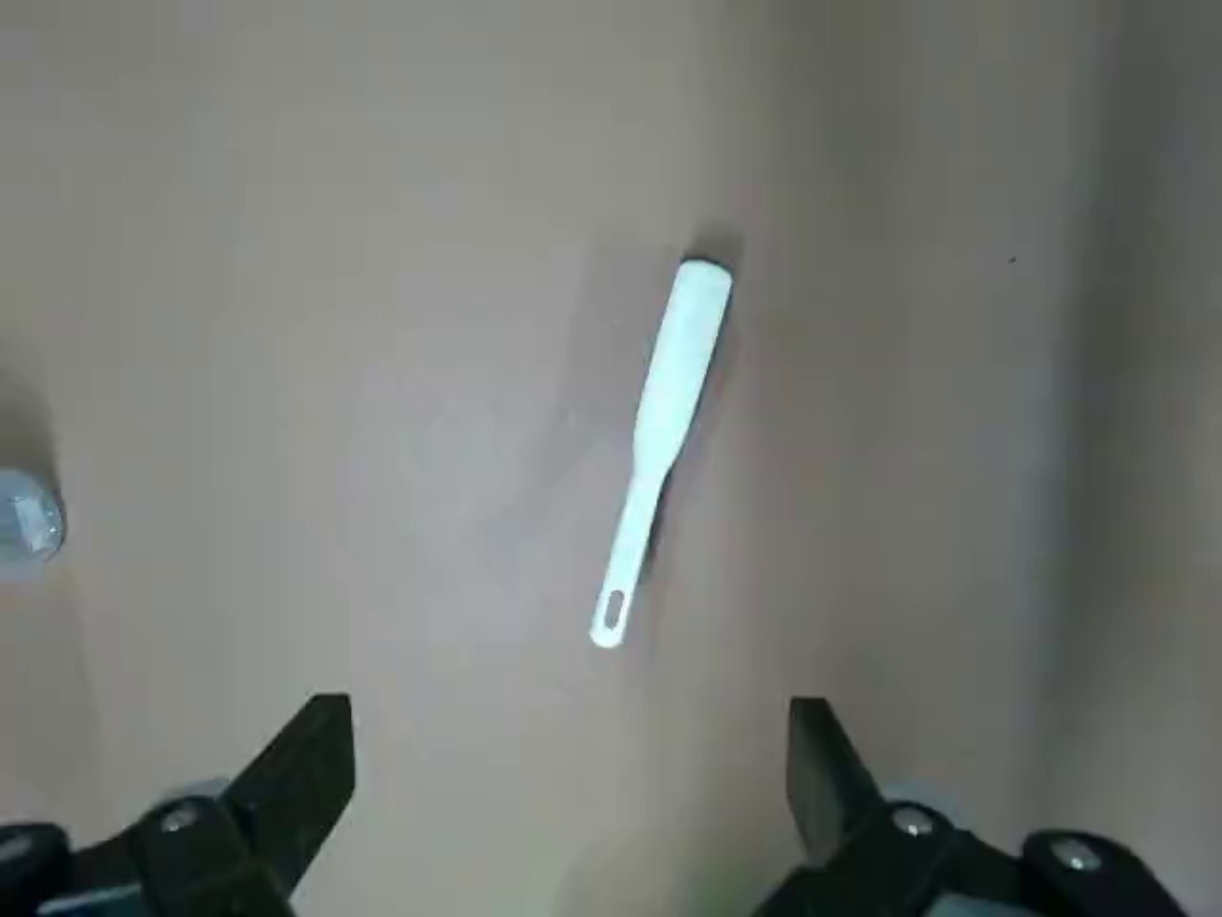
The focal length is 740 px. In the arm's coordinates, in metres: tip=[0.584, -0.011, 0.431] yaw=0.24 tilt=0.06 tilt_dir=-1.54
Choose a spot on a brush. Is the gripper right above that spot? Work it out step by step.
Brush: at (650, 447)
Where the gripper would land: (620, 432)
Offset right in the picture ~ 0.023 m
Offset up in the picture ~ -0.004 m
Picture right, in the arm's axes = (cos(yaw), sin(yaw)) = (cos(0.24), sin(0.24)) = (0.971, 0.238)
Picture up, in the arm's axes = (-sin(yaw), cos(yaw)) = (-0.238, 0.971)
Move = offset right * picture right + offset up * picture up = 0.023 * (0.971, 0.238) + (-0.004) * (-0.238, 0.971) = (0.023, 0.002) m
New position = tip + move = (0.584, -0.011) + (0.023, 0.002) = (0.607, -0.009) m
Length of the move = sqrt(0.023**2 + 0.002**2) = 0.023 m
Lined up (within 0.02 m)? 0.023 >= 0.02, so no
